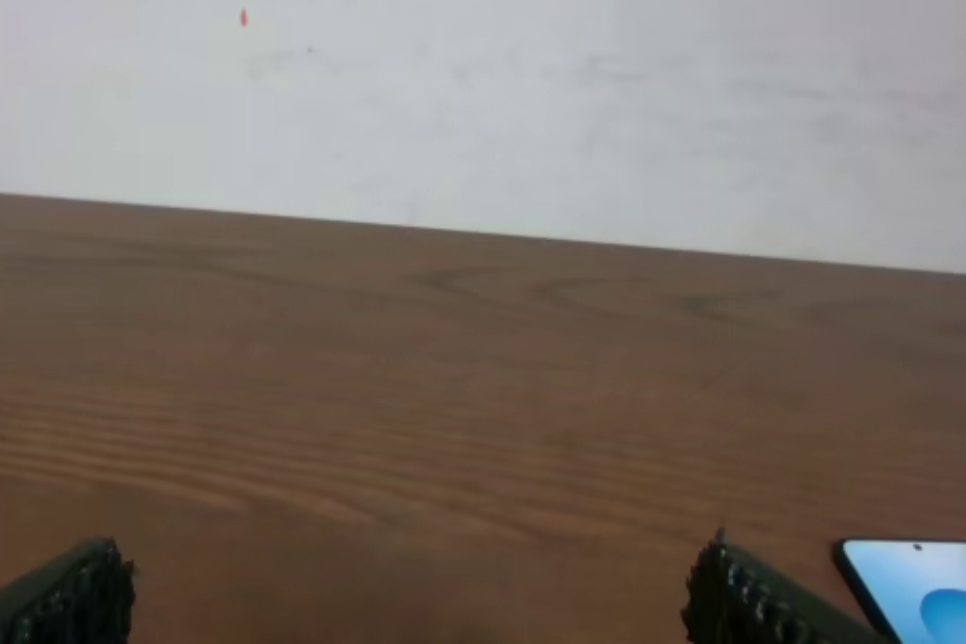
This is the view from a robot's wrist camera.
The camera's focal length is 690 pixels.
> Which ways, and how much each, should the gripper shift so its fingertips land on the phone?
8.8in right / 6.1in down / 5.5in forward
